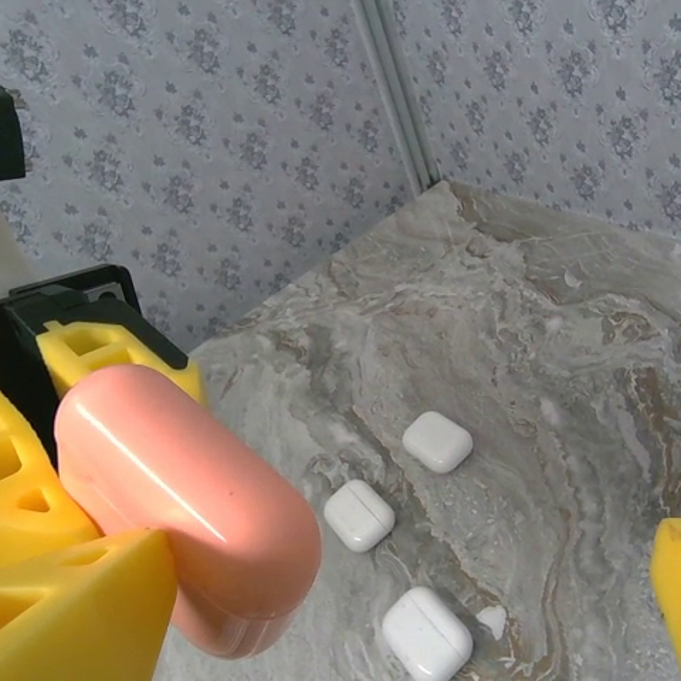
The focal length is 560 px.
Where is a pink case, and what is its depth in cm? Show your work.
Position in the image: (148, 460)
Endpoints: (69, 391), (293, 615)
Size in pixels = √((293 - 69)² + (615 - 391)²) = 317 px
Real size ≈ 5.8 cm
Depth = focal length · real size / size in pixels = 560 · 5.8 / 317 = 10.2 cm
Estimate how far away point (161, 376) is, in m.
0.109
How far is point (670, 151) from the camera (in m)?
0.555
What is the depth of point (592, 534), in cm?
38.7
